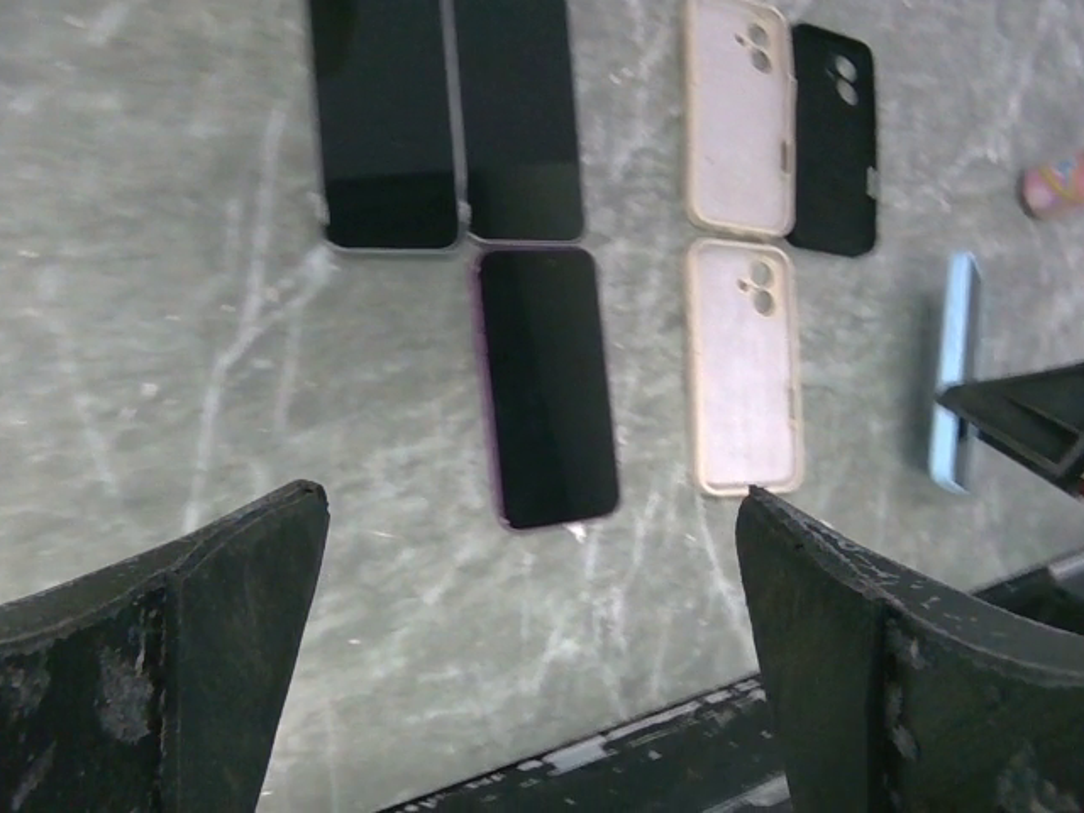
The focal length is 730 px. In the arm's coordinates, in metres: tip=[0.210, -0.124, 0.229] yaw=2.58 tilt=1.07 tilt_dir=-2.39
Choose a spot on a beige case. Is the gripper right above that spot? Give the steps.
Beige case: pixel (747, 444)
Spot straight below the gripper: (348, 495)
Gap right in the picture ≈ 0.233 m
Gap up in the picture ≈ 0.034 m
Picture right, in the arm's axes = (cos(yaw), sin(yaw)) = (cos(2.58), sin(2.58)) = (-0.846, 0.533)
Picture up, in the arm's axes = (-sin(yaw), cos(yaw)) = (-0.533, -0.846)
Move = gap right × picture right + gap up × picture up = 0.233 × (-0.846, 0.533) + 0.034 × (-0.533, -0.846) = (-0.215, 0.095) m
New position = tip + move = (0.210, -0.124) + (-0.215, 0.095) = (-0.005, -0.029) m
Length of the move = √((-0.215)² + 0.095²) = 0.235 m
Lined up (within 0.02 m)? 0.235 ≥ 0.02, so no
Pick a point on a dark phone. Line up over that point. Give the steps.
Dark phone: pixel (542, 346)
Spot straight below the gripper: (348, 495)
Gap right in the picture ≈ 0.094 m
Gap up in the picture ≈ 0.079 m
Picture right, in the arm's axes = (cos(yaw), sin(yaw)) = (cos(2.58), sin(2.58)) = (-0.846, 0.533)
Picture up, in the arm's axes = (-sin(yaw), cos(yaw)) = (-0.533, -0.846)
Move = gap right × picture right + gap up × picture up = 0.094 × (-0.846, 0.533) + 0.079 × (-0.533, -0.846) = (-0.122, -0.017) m
New position = tip + move = (0.210, -0.124) + (-0.122, -0.017) = (0.088, -0.141) m
Length of the move = √((-0.122)² + (-0.017)²) = 0.123 m
Lined up to begin with (within 0.02 m)? 0.123 ≥ 0.02, so no
